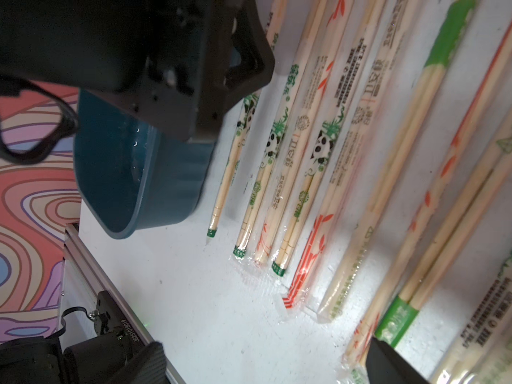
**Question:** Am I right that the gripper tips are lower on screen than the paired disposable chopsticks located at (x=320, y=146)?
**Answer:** Yes.

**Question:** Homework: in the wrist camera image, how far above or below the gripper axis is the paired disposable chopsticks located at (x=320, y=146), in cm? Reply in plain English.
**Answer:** A correction of 5.5 centimeters up.

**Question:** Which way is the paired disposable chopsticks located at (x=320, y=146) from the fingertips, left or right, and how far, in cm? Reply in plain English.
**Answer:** For the paired disposable chopsticks located at (x=320, y=146): 3.2 centimeters to the right.

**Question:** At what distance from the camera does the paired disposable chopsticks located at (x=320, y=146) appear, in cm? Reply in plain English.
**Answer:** I'd say 16.2 centimeters.

